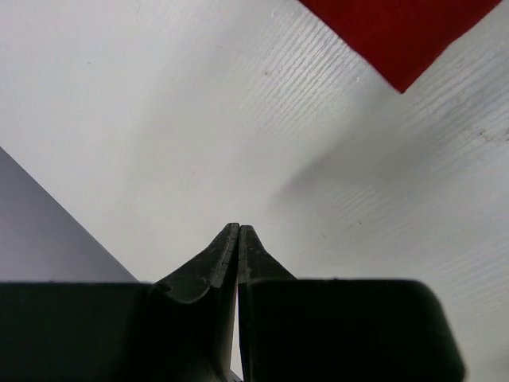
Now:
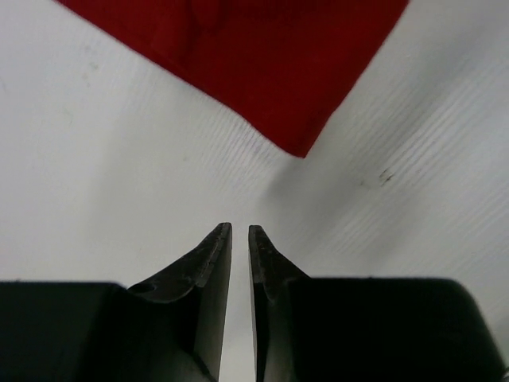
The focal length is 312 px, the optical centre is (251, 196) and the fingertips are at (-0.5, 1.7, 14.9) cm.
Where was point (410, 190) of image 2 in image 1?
out of view
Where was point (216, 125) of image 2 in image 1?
[299, 36]
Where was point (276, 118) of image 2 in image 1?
[382, 35]
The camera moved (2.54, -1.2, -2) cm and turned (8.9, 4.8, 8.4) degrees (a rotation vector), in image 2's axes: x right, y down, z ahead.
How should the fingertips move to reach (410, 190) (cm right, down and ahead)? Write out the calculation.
Match in image 1: out of view, so can't triangulate
Depth ≈ 17.2 cm
Right of the camera = (x - centre x) · depth / focal length = (410 - 251) · 17.2 / 312 = 8.8 cm
Down from the camera = (y - centre y) · depth / focal length = (190 - 196) · 17.2 / 312 = -0.3 cm
Offset = (right, down, depth) - fingertips = (8.8, -0.3, 17.2) - (-0.5, 1.7, 14.9) = (9.3, -2.0, 2.3) cm
If I closed now, would that point be between the fingertips? no
